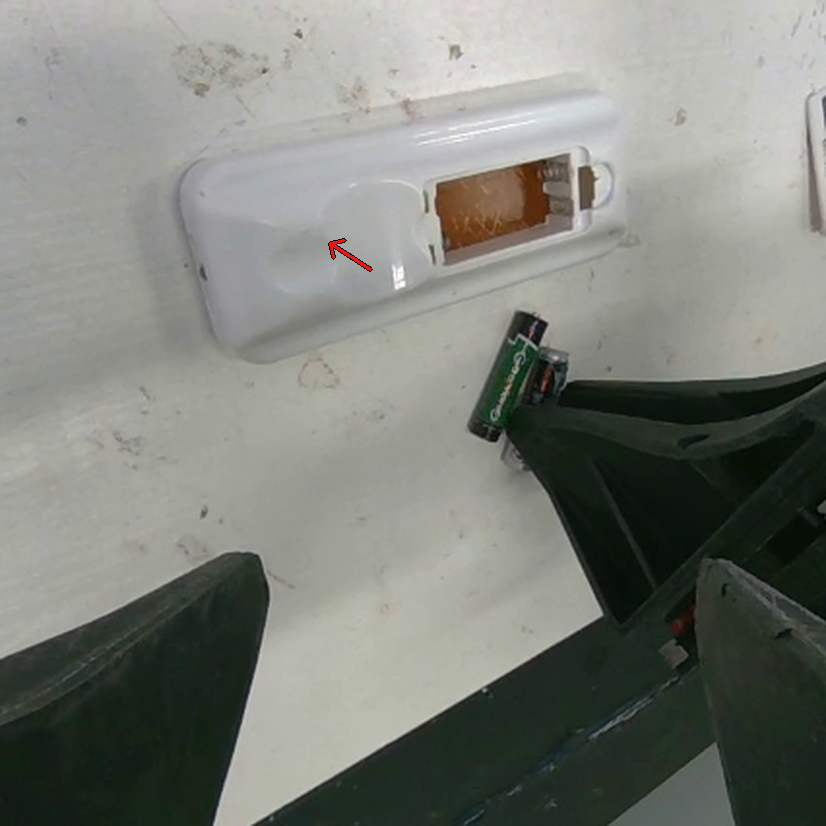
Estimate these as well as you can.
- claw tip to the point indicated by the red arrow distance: 3.8 in
